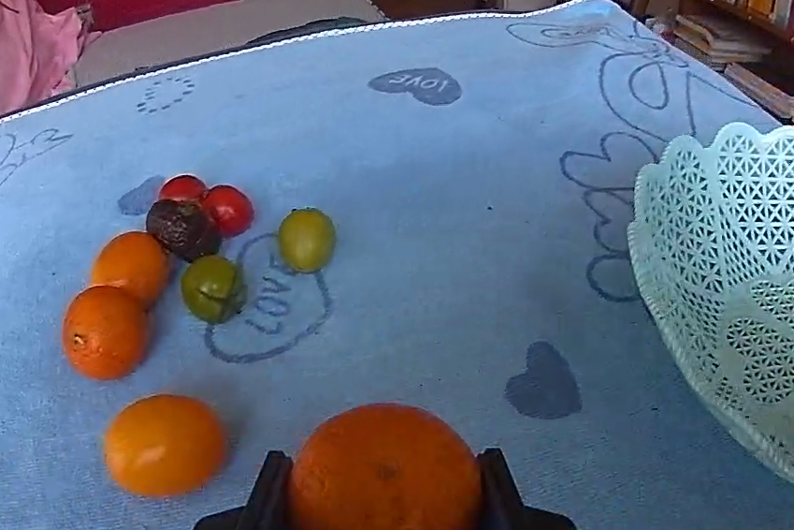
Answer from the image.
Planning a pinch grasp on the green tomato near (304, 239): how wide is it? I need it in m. About 0.027 m.
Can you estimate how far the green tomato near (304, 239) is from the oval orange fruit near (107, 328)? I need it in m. About 0.097 m.
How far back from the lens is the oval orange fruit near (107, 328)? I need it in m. About 0.212 m.
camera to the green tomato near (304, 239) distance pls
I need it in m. About 0.259 m.
